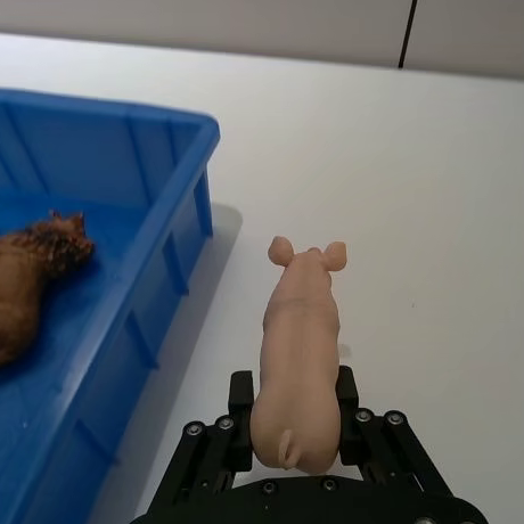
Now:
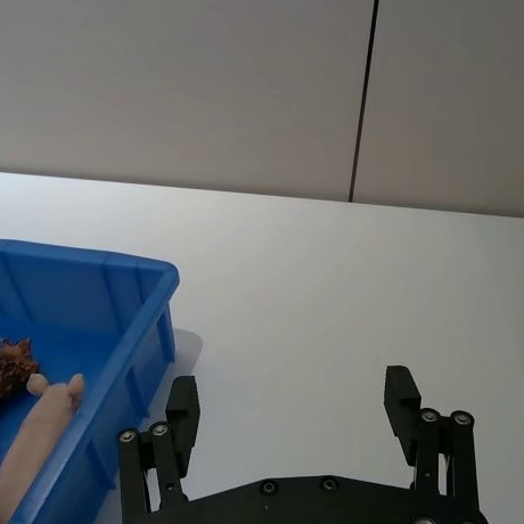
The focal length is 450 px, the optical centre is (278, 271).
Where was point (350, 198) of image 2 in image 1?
[400, 64]
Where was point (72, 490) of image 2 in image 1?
[114, 364]
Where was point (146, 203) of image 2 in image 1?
[165, 68]
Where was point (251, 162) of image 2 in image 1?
[285, 19]
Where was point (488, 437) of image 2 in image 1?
out of view
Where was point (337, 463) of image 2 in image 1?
[400, 346]
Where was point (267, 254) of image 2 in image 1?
[308, 125]
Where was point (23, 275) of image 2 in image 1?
[33, 133]
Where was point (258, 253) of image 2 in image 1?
[297, 124]
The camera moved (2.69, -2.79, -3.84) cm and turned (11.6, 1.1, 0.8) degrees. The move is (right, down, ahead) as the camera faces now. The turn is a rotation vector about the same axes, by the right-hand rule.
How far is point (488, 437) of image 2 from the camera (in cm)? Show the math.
Match in image 1: out of view, so can't triangulate
Estimated depth ≈ 28.7 cm
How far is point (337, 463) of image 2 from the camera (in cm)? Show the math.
Match in image 1: (400, 346)
Lens distortion: small
Without the rotation = (400, 346) rotated by (-11.6, -1.1, -0.8) degrees = (399, 442)
Disparity in x = 399 − 337 = 62 px
Pixels from centre = 399 − 278 = 121 px
Depth = (focal length × move right − pixels from centre × move ahead) / disparity = (450 × 2.69 − 121 × (-3.84)) / 62 = (1210.5 − (-464.64)) / 62 = 1675.14 / 62 = 27.0 cm
